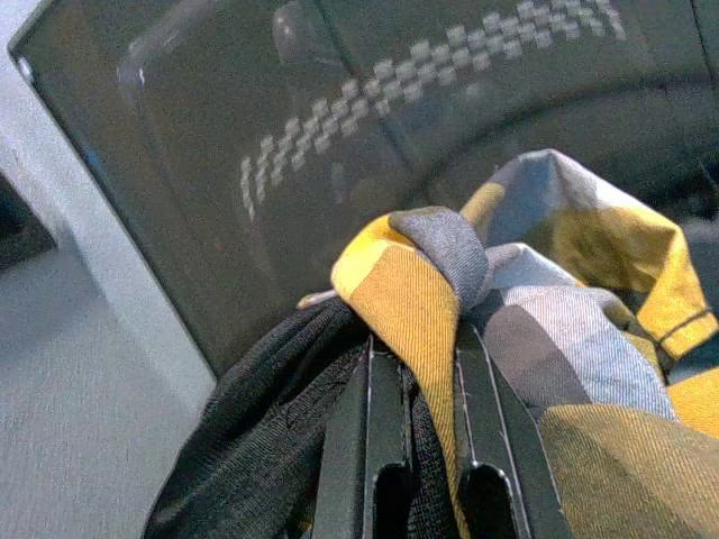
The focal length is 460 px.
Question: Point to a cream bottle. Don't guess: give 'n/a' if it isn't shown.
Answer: n/a

Question: Estimate, in the real 3D scene, the distance from the spot at (32, 188) to the spot at (608, 368). (Unit: millimetres)
Answer: 565 millimeters

Question: Where in the image can you see a black garment? Don't guess: give 'n/a' if it isn't shown.
Answer: (260, 450)

Question: Between the yellow-and-grey plaid shirt at (528, 326) and the spot at (117, 465), what's the distance? (Unit: millimetres)
Don't guess: give 'n/a' if it isn't shown.
Answer: 436 millimeters

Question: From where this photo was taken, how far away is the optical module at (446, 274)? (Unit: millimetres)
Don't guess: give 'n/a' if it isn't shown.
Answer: n/a

